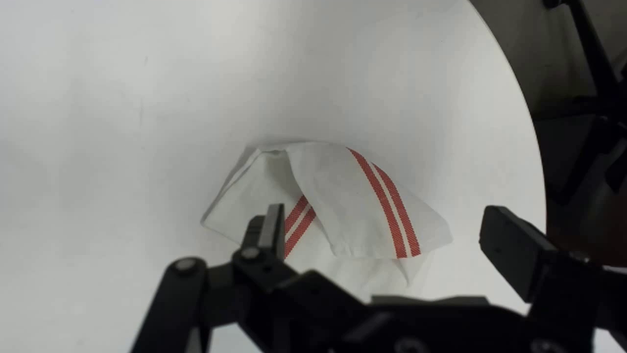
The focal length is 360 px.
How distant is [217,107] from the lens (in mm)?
339

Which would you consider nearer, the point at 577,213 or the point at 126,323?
the point at 126,323

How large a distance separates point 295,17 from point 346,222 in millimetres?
196

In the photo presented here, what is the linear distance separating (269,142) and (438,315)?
284 mm

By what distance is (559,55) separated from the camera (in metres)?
1.191

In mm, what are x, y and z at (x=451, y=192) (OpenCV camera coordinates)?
(156, 17, 409)

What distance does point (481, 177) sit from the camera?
1.350ft

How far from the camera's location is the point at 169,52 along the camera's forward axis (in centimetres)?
31.8

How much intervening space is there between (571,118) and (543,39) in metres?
0.290

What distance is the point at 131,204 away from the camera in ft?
1.134

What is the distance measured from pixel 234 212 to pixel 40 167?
175 millimetres

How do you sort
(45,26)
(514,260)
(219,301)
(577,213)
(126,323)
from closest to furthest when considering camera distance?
(219,301), (514,260), (45,26), (126,323), (577,213)

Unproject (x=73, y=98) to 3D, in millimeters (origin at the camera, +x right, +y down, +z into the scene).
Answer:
(-209, -69, 313)

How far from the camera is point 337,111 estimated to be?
36.1 cm

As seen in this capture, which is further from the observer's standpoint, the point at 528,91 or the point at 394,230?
the point at 528,91

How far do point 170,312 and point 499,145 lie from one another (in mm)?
405

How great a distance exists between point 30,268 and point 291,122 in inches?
11.31

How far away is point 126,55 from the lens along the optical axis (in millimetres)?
312

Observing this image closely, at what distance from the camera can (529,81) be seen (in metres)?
1.196

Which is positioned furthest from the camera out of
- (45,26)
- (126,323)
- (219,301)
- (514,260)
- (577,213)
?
(577,213)

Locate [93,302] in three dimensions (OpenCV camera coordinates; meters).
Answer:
(-0.224, 0.126, 0.365)

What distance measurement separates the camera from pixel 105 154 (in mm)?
329

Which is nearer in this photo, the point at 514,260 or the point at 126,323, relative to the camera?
the point at 514,260
